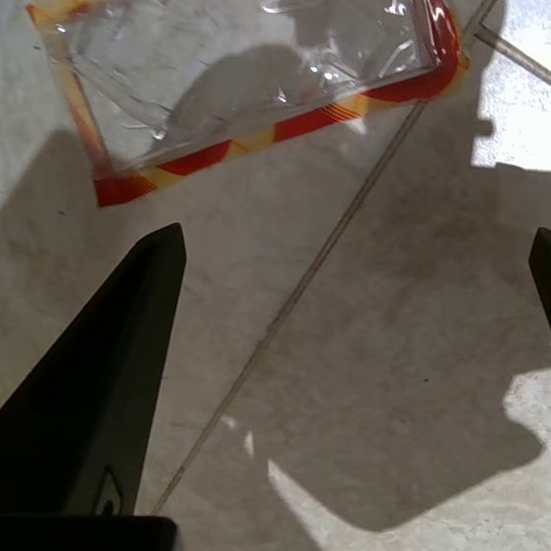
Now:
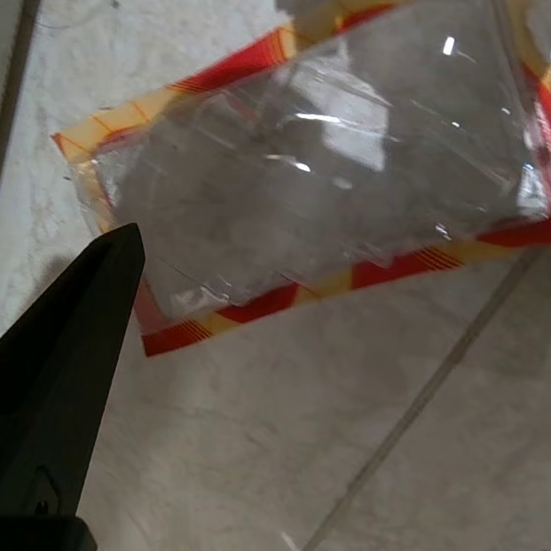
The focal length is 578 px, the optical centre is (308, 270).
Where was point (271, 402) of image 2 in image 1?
[204, 250]
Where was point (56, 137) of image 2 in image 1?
[29, 8]
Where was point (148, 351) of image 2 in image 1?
[100, 203]
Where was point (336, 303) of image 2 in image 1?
[261, 158]
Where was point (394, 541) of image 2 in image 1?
[305, 377]
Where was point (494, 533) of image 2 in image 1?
[387, 365]
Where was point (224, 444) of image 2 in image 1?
hidden
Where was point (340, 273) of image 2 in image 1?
[264, 129]
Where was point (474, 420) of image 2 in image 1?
[371, 260]
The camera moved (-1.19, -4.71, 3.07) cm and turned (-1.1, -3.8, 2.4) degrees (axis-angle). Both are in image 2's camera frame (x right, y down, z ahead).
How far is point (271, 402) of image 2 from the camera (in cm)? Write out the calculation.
Same point in image 1: (204, 250)
Lens distortion: small
Corrected for the turn = (204, 250) rotated by (1.1, 3.8, -2.4) degrees = (242, 243)
Disparity in y = 243 - 402 = -159 px
Pixels from centre = 243 - 270 = -27 px
Depth = (focal length * move down - pixels from centre * move ahead) / disparity = (578 * (-4.71) - (-27) * 3.07) / (-159) = (-2722.38 - (-82.89)) / (-159) = -2639.49 / (-159) = 16.6 cm
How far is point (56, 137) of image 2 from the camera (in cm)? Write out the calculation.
Same point in image 1: (29, 8)
Lens distortion: small
Corrected for the turn = (29, 8) rotated by (1.1, 3.8, -2.4) degrees = (62, 13)
Disparity in y = 13 - 137 = -124 px
Pixels from centre = 13 - 270 = -257 px
Depth = (focal length * move down - pixels from centre * move ahead) / disparity = (578 * (-4.71) - (-257) * 3.07) / (-124) = (-2722.38 - (-788.99)) / (-124) = -1933.39 / (-124) = 15.6 cm
